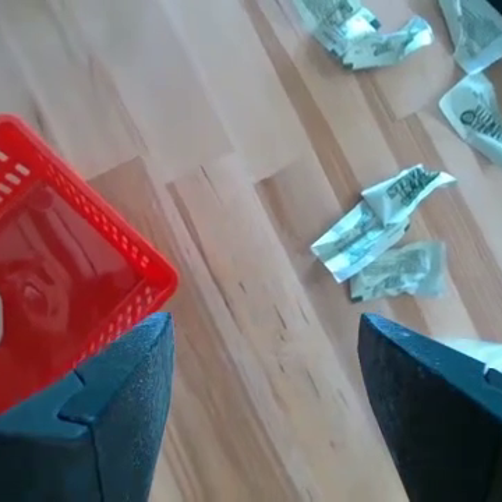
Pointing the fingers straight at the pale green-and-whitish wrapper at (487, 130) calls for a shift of fifteen centimetres to the right and three centimetres up.
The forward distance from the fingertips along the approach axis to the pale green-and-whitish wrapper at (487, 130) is twenty centimetres.
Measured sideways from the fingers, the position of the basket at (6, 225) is fourteen centimetres to the left.
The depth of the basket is twenty-six centimetres.
